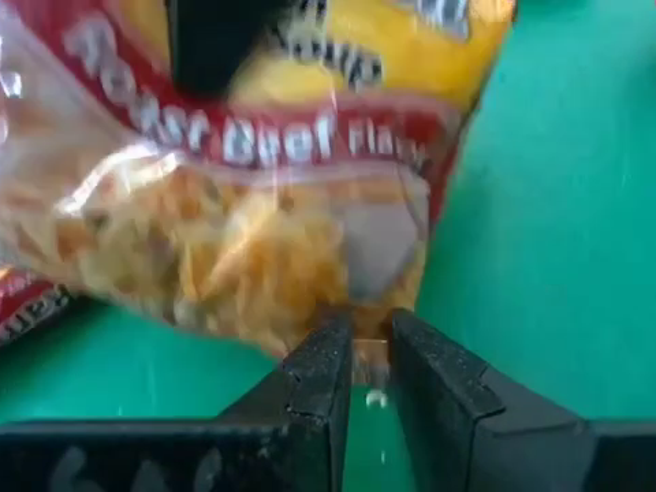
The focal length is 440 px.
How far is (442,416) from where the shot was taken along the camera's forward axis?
0.069 metres

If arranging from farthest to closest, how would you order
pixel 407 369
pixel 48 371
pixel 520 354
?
pixel 48 371 → pixel 520 354 → pixel 407 369

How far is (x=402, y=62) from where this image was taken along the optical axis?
0.097 m

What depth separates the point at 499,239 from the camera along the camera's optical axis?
129mm

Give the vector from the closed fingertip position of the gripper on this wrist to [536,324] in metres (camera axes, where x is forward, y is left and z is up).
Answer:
(0.003, -0.043, 0.000)

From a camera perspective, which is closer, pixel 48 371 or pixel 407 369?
pixel 407 369

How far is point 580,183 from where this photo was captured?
0.135 m

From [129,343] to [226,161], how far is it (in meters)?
0.071

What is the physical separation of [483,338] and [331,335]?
0.155ft

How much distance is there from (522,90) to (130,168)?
141 mm

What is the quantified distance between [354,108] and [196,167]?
1.44 inches

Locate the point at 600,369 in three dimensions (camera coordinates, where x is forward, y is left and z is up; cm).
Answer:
(10.3, -6.5, -2.9)

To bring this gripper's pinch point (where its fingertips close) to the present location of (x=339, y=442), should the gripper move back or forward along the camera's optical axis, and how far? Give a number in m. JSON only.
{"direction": "back", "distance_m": 0.039}

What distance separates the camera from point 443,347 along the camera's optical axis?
8.1 cm

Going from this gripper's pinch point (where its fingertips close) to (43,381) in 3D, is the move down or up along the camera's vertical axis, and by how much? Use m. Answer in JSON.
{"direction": "down", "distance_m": 0.020}

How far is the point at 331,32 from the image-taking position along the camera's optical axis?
96mm

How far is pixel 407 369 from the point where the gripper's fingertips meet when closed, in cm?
2.4

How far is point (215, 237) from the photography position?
0.311 feet

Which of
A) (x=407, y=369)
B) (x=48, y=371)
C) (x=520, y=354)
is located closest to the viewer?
(x=407, y=369)

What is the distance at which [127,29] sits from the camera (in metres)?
0.086

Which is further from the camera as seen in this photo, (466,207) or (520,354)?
(466,207)

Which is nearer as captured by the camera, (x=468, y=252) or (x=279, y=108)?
(x=279, y=108)

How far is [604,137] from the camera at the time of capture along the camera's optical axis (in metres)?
0.144

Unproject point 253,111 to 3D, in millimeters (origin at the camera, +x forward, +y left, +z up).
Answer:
(97, 16, 29)

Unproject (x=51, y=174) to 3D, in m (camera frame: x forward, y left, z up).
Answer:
(0.087, 0.055, 0.014)

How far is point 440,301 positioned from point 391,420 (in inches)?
1.37

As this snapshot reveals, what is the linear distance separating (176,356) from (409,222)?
0.077 metres
